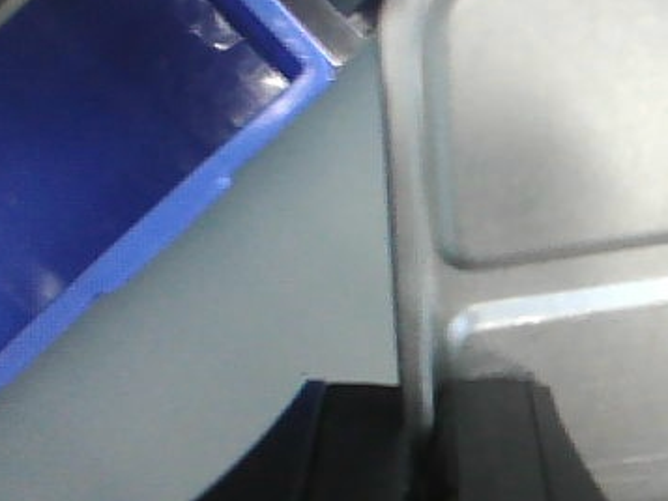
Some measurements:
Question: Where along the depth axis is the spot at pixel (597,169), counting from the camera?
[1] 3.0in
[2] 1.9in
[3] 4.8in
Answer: 3

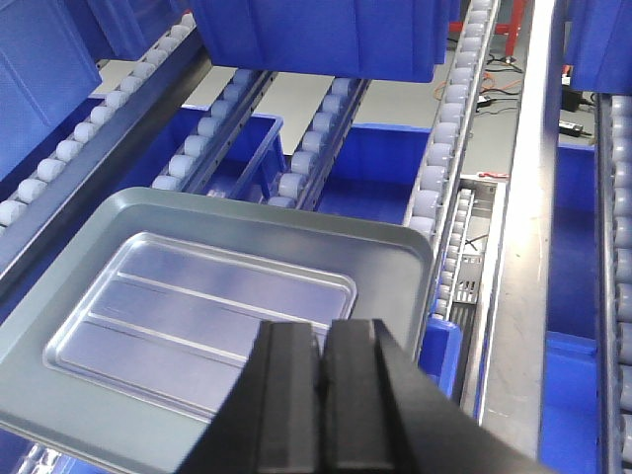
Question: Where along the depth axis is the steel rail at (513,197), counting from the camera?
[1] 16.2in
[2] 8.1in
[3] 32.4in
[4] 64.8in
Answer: 1

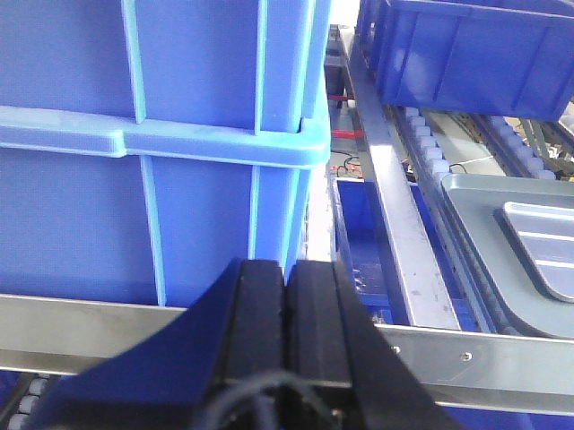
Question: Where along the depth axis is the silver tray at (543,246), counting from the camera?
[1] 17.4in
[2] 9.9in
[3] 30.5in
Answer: 1

